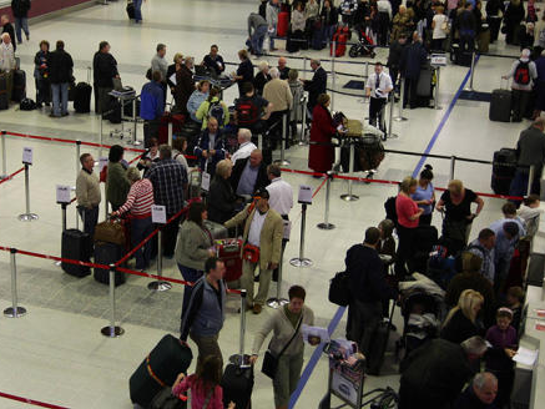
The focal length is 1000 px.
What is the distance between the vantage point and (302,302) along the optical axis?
8642 mm

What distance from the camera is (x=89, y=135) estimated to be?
59.9ft

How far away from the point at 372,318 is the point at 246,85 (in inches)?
268

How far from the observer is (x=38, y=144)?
57.4ft

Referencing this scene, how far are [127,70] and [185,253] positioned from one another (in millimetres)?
13730

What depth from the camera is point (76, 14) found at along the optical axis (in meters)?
32.0

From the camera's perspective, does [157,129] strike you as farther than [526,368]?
Yes

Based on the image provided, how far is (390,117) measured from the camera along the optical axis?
61.2ft

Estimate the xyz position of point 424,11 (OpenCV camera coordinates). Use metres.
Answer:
(4.14, -5.29, 27.94)

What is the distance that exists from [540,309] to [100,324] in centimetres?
463

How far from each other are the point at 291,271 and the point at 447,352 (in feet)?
14.7

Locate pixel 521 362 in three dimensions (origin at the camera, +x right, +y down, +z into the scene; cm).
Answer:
(209, 133, 864)

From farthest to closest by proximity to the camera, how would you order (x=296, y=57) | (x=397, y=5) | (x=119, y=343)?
(x=397, y=5) → (x=296, y=57) → (x=119, y=343)

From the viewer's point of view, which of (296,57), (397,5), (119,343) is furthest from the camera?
(397,5)

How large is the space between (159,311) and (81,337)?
1049mm

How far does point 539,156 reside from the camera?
14381 mm

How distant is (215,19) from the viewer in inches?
1244

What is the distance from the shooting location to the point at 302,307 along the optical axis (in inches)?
345

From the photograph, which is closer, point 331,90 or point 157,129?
point 157,129

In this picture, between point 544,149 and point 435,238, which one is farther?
point 544,149

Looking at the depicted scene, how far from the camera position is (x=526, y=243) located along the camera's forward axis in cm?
1094

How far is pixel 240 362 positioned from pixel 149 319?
1706mm

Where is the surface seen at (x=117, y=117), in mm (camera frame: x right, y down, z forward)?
(-2979, -1674, 19028)
